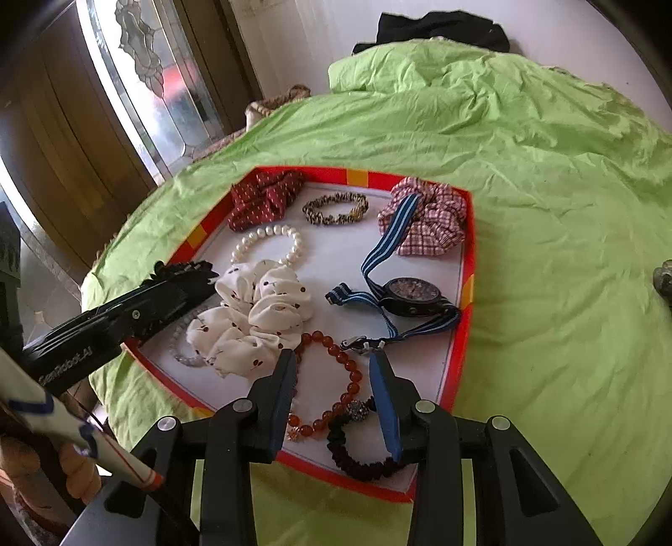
nearer the camera, pixel (197, 302) or pixel (319, 485): Pixel (319, 485)
range to pixel (469, 219): 201 millimetres
Euclidean distance pixel (197, 302) to pixel (469, 219): 254 millimetres
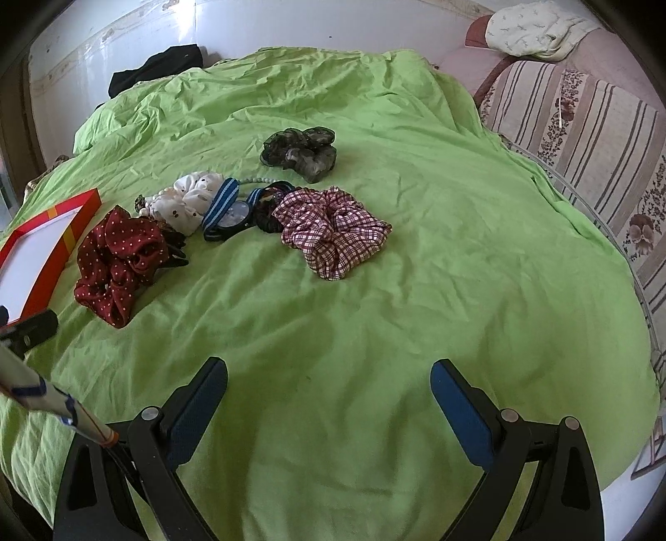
nearer the camera, pixel (289, 153) or pixel (190, 365): Pixel (190, 365)
range to pixel (227, 129): 413 millimetres
Euclidean distance pixel (227, 129) to pixel (306, 466): 545 millimetres
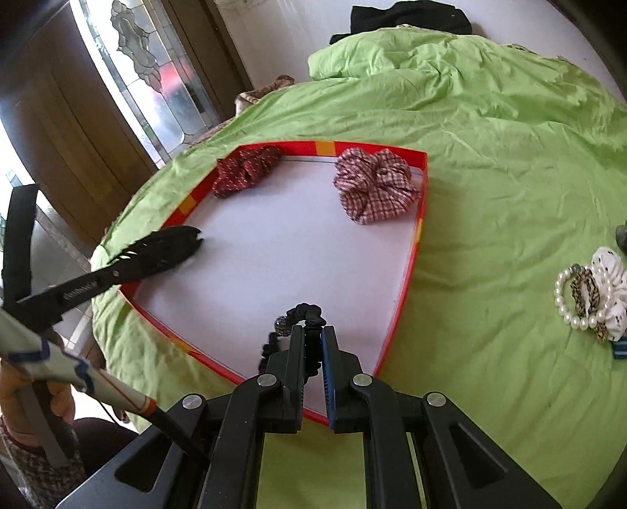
nearer the camera, pixel (301, 198) or pixel (379, 235): Pixel (379, 235)
range to pixel (346, 462): 106 millimetres
Euclidean distance pixel (405, 241) to pixel (379, 235): 24 millimetres
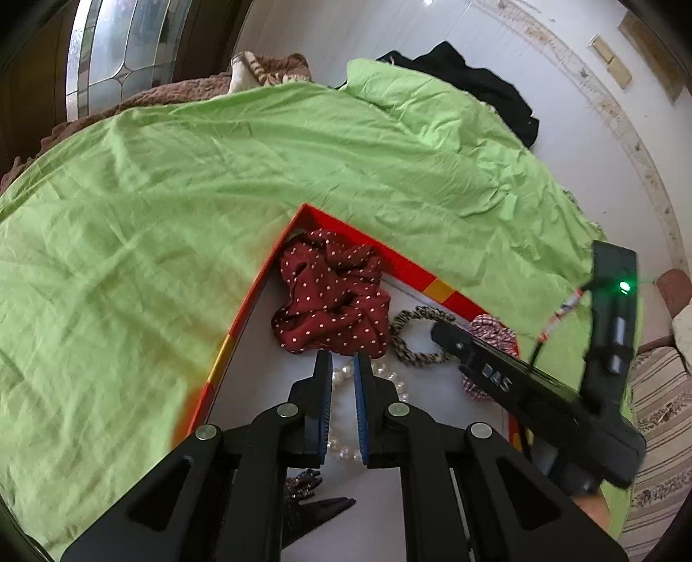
nearer the camera, pixel (450, 113) or pixel (206, 94): Pixel (206, 94)
range to pixel (351, 423): 147 millimetres
Euclidean distance pixel (186, 385) to pixel (450, 113): 546 millimetres
